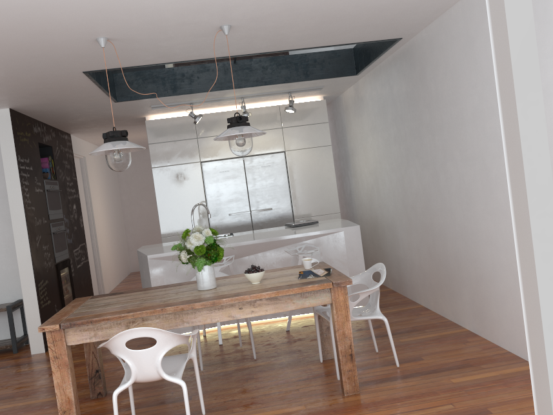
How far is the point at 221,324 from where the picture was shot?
576cm

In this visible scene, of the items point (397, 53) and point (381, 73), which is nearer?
point (397, 53)

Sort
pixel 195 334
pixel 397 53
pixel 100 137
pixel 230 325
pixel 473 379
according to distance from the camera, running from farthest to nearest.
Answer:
pixel 100 137 > pixel 230 325 > pixel 397 53 > pixel 473 379 > pixel 195 334

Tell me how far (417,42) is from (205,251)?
104 inches

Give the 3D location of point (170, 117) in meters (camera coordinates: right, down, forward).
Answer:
(-1.38, -1.17, 7.45)

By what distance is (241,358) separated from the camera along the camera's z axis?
15.5 feet

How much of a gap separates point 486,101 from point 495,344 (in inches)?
70.0

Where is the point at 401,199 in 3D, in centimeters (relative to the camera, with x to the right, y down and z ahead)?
(129, -9, 592)

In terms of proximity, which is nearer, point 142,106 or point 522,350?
point 522,350

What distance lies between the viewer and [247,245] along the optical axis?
18.6 ft

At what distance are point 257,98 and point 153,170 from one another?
1.64m

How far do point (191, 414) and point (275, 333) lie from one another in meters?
1.82

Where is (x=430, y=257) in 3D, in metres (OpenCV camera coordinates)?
(1.43, 0.47, 5.32)

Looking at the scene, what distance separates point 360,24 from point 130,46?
5.64ft

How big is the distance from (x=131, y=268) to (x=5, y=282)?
5.63 metres

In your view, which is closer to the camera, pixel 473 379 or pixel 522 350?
pixel 473 379

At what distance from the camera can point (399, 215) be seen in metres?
6.04

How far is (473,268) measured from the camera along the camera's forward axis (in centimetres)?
443

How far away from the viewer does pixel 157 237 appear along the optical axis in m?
12.0

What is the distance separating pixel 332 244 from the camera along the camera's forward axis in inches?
227

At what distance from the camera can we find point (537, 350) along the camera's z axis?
1.78m

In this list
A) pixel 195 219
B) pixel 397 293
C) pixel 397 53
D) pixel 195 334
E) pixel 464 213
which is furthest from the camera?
pixel 195 219

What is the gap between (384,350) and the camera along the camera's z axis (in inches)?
174
